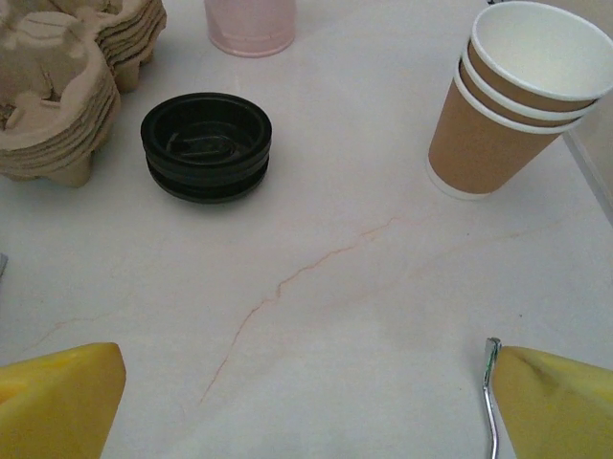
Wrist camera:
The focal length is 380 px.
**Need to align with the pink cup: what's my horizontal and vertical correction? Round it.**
6 centimeters left; 9 centimeters up.

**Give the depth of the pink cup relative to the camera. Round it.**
35 centimeters.

